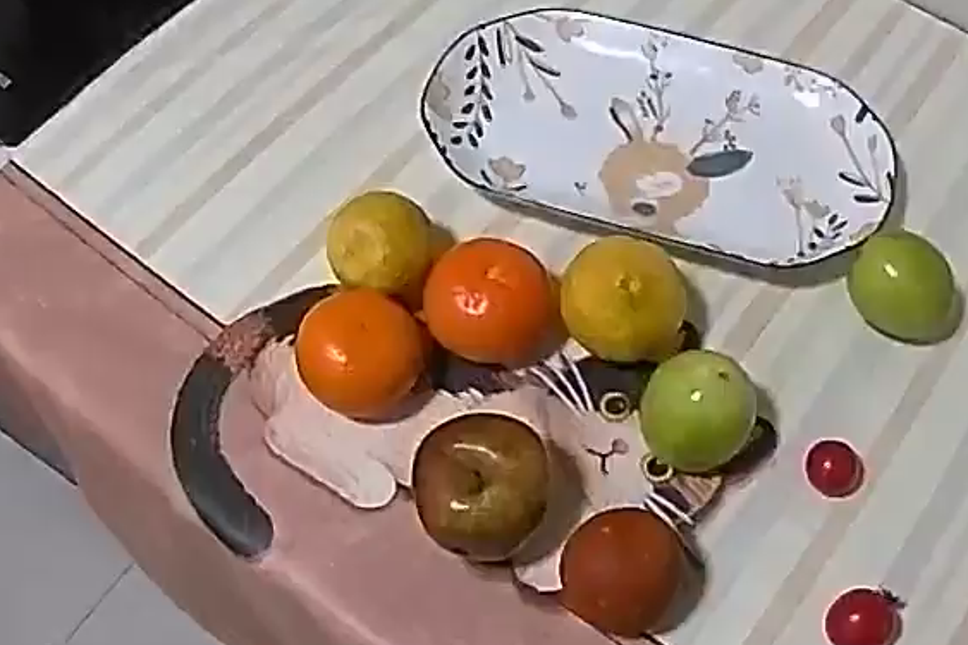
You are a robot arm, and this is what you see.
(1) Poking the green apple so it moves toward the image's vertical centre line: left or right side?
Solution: right
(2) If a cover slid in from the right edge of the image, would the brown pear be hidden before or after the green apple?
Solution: after
